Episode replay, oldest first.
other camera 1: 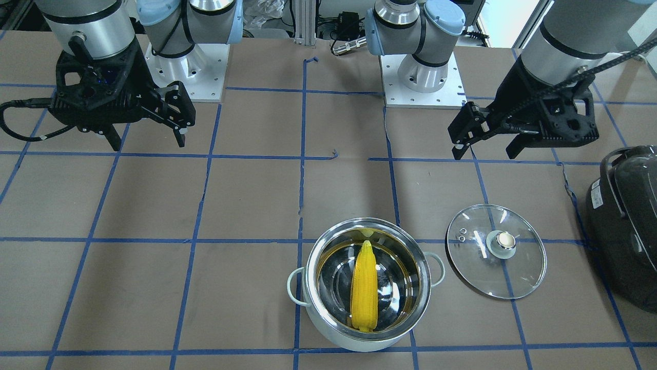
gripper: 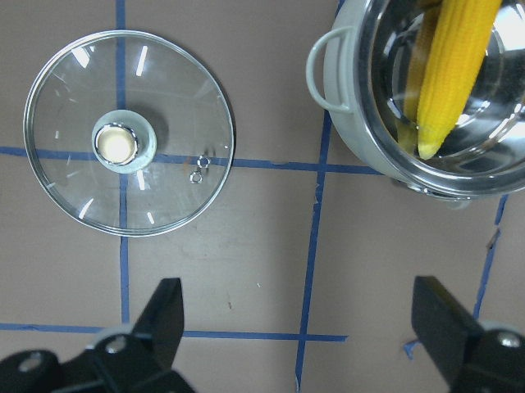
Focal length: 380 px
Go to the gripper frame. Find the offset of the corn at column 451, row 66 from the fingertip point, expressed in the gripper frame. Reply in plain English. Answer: About 15.2 cm to the right, 11.4 cm up and 22.7 cm forward.
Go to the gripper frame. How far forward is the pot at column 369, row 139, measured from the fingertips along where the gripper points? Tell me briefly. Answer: Estimated 18.4 cm.
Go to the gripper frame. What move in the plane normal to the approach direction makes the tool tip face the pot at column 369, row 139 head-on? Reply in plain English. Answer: 7.0 cm to the right and 5.0 cm up in the gripper's frame.
